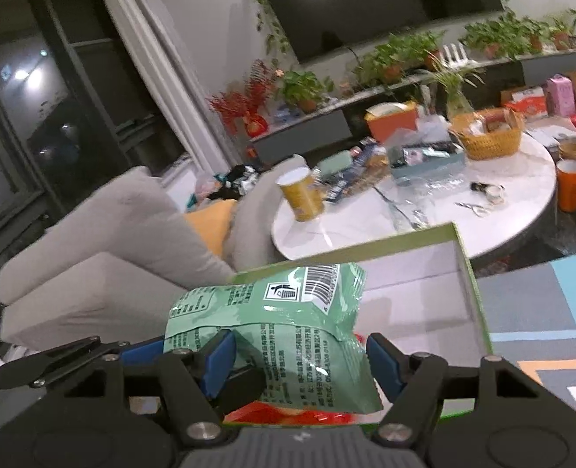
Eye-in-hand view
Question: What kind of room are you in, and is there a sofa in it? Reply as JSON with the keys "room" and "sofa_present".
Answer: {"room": "living room", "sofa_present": true}

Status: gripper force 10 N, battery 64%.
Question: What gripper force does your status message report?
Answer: 10 N

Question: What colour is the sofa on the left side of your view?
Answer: Light grey

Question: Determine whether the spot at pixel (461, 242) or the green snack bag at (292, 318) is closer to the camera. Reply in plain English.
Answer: The green snack bag at (292, 318) is the nearer one.

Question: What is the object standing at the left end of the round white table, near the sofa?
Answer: It is a yellow and white cylindrical container.

